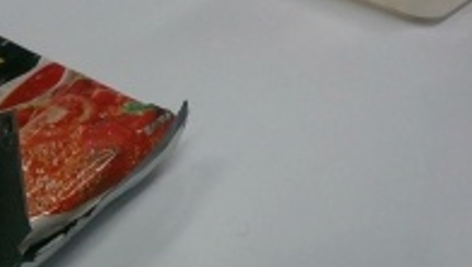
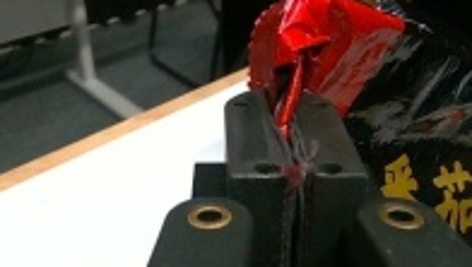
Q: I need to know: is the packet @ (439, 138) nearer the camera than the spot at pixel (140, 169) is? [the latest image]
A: Yes.
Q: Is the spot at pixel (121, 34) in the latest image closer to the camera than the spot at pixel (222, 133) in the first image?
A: No.
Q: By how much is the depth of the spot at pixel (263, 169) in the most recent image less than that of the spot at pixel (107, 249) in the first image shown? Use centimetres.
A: 12.6 cm.
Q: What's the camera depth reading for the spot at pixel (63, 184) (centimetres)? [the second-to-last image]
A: 18.7 cm.
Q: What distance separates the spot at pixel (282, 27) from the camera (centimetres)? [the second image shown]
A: 10.6 cm.
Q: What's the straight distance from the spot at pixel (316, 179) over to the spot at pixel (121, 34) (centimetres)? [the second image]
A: 241.9 cm.
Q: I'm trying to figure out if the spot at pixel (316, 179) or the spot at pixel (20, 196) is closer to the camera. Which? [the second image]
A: The spot at pixel (316, 179).
